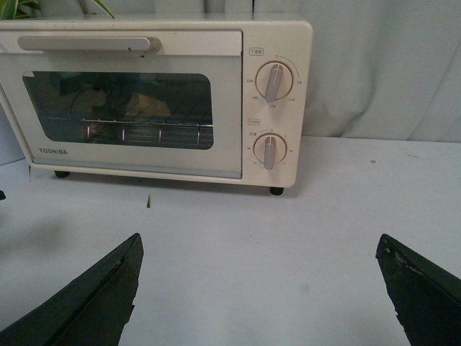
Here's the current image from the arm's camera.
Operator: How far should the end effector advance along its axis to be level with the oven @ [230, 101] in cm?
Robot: 22.2 centimeters.
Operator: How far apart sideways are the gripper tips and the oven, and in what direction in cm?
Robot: 0.9 centimeters left.
